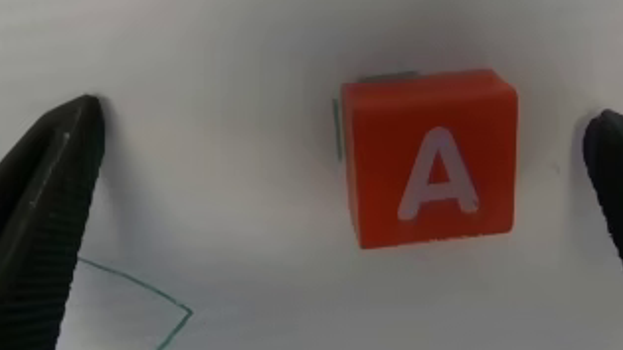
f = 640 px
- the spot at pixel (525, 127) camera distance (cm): 13
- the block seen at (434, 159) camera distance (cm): 12
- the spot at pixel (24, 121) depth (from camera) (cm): 12
